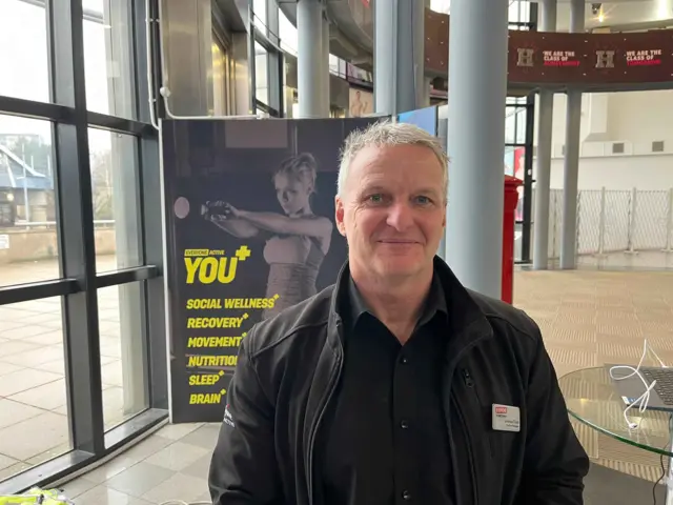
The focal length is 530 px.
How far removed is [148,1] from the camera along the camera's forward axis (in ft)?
10.7

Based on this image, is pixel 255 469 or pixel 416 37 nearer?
pixel 255 469

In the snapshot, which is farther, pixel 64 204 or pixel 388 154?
pixel 64 204

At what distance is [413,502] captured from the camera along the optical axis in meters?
1.06

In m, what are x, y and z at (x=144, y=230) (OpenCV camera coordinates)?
(-1.34, -0.15, 3.66)

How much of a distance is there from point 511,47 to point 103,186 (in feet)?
28.1

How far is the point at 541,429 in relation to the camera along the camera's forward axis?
45.4 inches

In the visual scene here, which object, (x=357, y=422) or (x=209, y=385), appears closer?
(x=357, y=422)

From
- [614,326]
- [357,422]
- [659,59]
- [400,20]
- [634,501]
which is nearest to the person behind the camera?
[357,422]

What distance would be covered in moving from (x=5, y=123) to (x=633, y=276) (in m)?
10.2

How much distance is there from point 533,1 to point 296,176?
10213 mm

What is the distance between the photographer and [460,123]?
103 inches

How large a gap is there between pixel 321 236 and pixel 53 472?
196 cm

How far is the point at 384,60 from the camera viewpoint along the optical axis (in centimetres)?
306

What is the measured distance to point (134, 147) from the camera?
355cm

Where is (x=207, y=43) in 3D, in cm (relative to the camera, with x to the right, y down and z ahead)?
(-90, -146, 368)

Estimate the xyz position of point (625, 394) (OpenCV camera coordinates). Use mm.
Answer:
(999, 490, 1821)

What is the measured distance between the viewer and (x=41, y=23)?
2.90m

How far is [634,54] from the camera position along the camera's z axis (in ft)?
32.2

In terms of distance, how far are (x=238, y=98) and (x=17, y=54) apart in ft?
8.45

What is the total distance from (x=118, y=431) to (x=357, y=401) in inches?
112

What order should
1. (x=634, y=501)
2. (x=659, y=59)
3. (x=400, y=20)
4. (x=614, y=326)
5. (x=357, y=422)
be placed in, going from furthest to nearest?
(x=659, y=59) → (x=614, y=326) → (x=400, y=20) → (x=634, y=501) → (x=357, y=422)

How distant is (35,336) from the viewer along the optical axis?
3.33 meters
